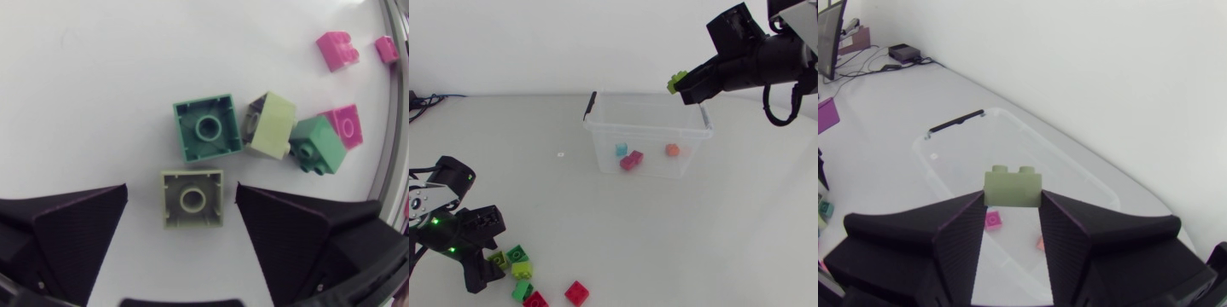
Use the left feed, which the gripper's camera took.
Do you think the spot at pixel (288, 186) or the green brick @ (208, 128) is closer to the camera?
the green brick @ (208, 128)
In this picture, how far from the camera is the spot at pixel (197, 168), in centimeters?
~12.0 cm
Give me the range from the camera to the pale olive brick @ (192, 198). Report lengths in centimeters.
~10.3 cm
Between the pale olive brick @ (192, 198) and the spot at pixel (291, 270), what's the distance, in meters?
~0.064 m
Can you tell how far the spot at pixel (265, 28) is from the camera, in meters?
~0.124 m
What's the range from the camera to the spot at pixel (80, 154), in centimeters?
~10.9 cm
